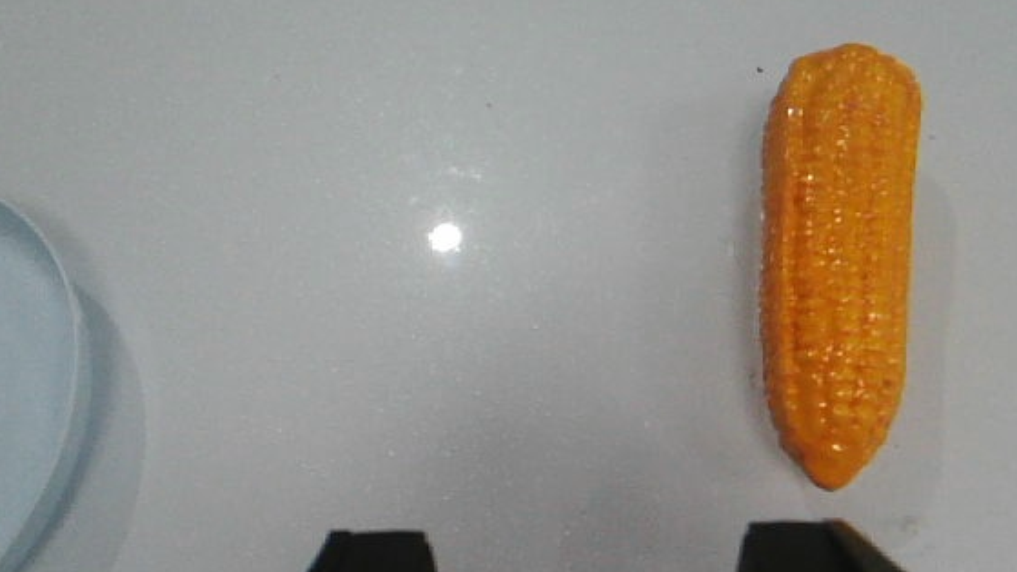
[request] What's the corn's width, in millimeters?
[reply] The breadth of the corn is about 41 mm.
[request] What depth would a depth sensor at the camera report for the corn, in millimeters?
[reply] The z-distance from the camera to the corn is 267 mm.
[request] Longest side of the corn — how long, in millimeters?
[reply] Measured along its longest side, the corn is about 135 mm.
